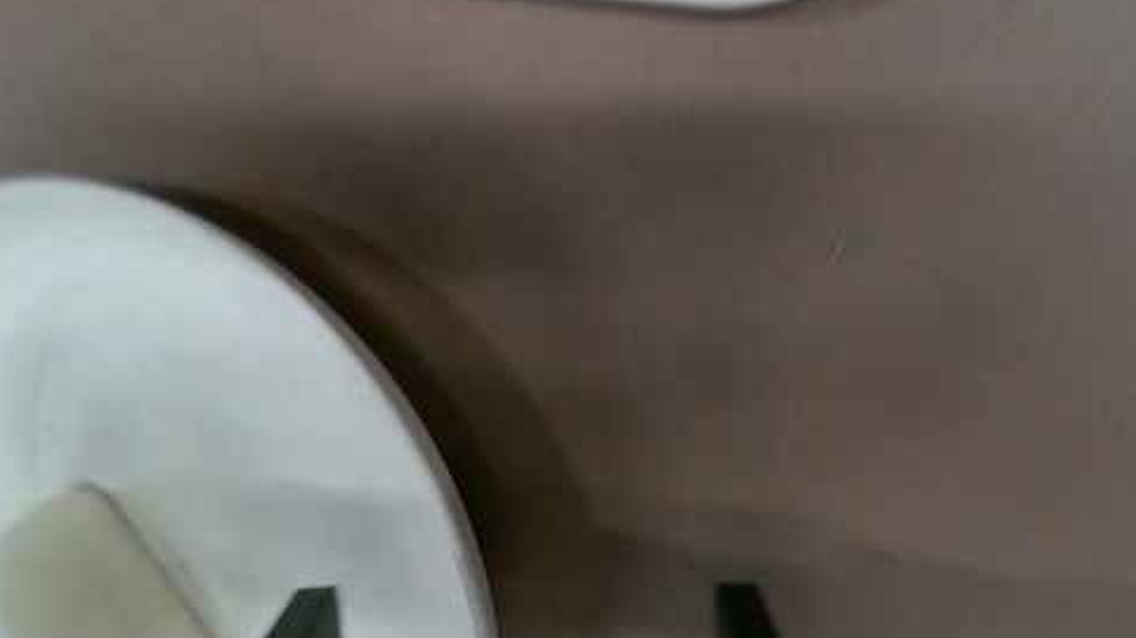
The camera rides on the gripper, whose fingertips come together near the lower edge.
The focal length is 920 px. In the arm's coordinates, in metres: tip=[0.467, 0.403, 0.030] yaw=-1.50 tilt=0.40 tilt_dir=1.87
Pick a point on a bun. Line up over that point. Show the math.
Bun: pixel (60, 594)
Where the gripper would land: (586, 551)
Offset right in the image ~ -0.116 m
Offset up in the image ~ -0.016 m
Image right, in the arm's axes = (cos(yaw), sin(yaw)) = (cos(-1.50), sin(-1.50)) = (0.071, -0.997)
Image up, in the arm's axes = (-sin(yaw), cos(yaw)) = (0.997, 0.071)
Move = offset right * image right + offset up * image up = -0.116 * (0.071, -0.997) + (-0.016) * (0.997, 0.071) = (-0.024, 0.115) m
Target = tip + move = (0.467, 0.403) + (-0.024, 0.115) = (0.443, 0.518) m
Distance to move = sqrt((-0.024)**2 + 0.115**2) = 0.117 m
Lined up already (within 0.02 m)? 0.117 >= 0.02, so no
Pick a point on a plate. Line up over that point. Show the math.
Plate: pixel (180, 379)
Where the gripper would land: (586, 551)
Offset right in the image ~ -0.093 m
Offset up in the image ~ 0.032 m
Image right, in the arm's axes = (cos(yaw), sin(yaw)) = (cos(-1.50), sin(-1.50)) = (0.071, -0.997)
Image up, in the arm's axes = (-sin(yaw), cos(yaw)) = (0.997, 0.071)
Move = offset right * image right + offset up * image up = -0.093 * (0.071, -0.997) + 0.032 * (0.997, 0.071) = (0.025, 0.095) m
Target = tip + move = (0.467, 0.403) + (0.025, 0.095) = (0.492, 0.498) m
Distance to move = sqrt(0.025**2 + 0.095**2) = 0.098 m
Lined up already (within 0.02 m)? 0.098 >= 0.02, so no
